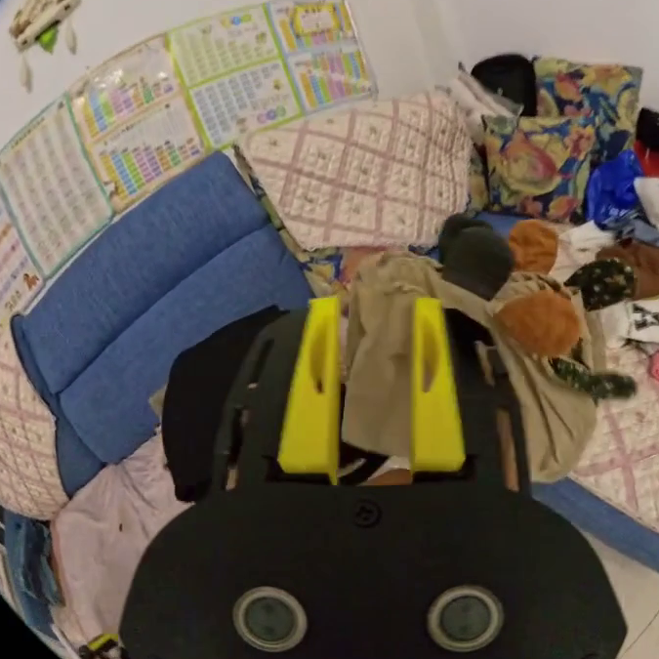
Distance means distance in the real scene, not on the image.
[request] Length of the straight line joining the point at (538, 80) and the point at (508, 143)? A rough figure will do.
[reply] 44 cm
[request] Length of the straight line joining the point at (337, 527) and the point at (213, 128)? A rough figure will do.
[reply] 154 cm
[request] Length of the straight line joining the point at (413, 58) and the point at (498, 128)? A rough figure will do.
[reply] 95 cm
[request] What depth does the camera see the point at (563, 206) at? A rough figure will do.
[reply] 85 cm
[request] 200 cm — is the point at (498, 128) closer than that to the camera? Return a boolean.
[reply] true
